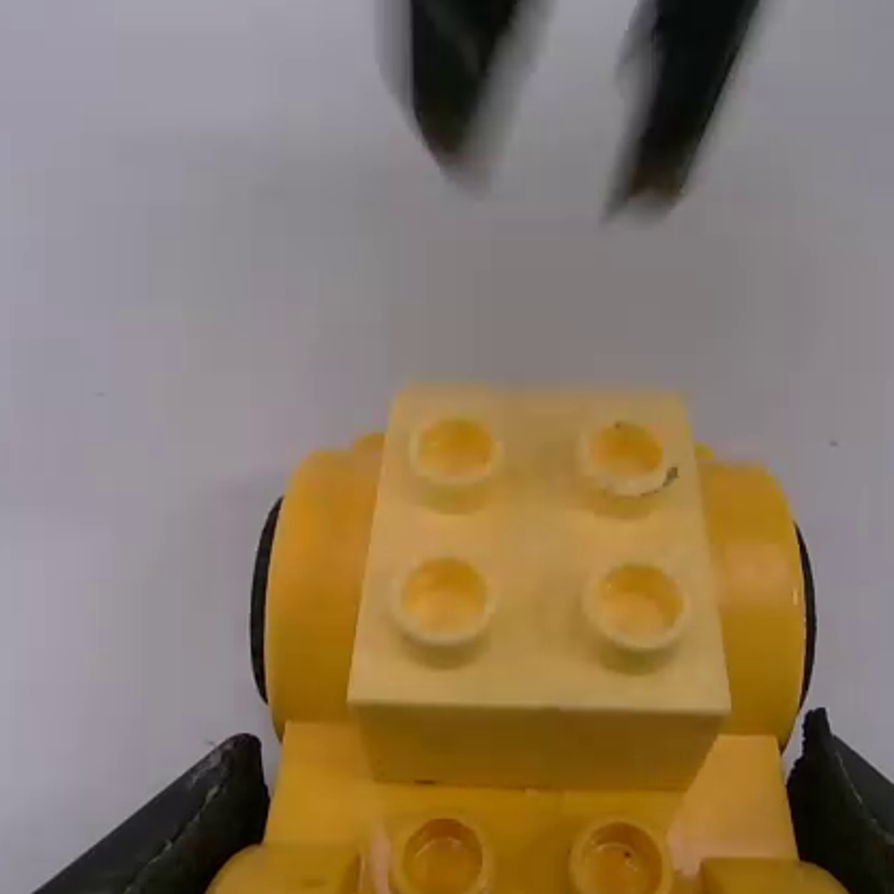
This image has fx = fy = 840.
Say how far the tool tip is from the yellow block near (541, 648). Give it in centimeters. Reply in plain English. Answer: The distance separating the yellow block near (541, 648) from the fingertips is 3.2 cm.
